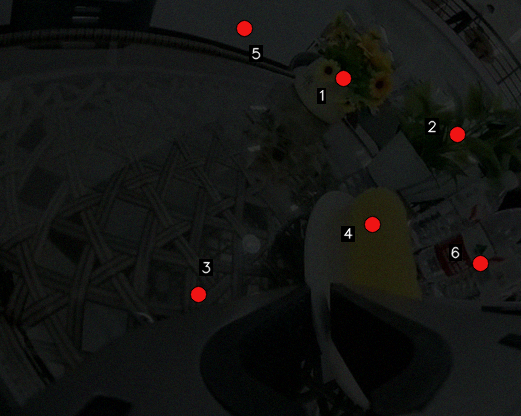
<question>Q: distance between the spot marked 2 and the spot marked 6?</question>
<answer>around 22.3 cm</answer>
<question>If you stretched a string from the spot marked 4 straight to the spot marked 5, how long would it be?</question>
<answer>around 234.0 cm</answer>
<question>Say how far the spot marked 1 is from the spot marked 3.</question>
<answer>around 33.4 cm</answer>
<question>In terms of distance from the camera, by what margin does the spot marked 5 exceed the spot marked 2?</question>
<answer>around 136.1 cm</answer>
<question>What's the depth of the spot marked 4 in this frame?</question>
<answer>around 12.2 cm</answer>
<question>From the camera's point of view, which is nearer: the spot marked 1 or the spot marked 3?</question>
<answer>the spot marked 3</answer>
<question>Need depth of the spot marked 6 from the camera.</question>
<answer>around 17.2 cm</answer>
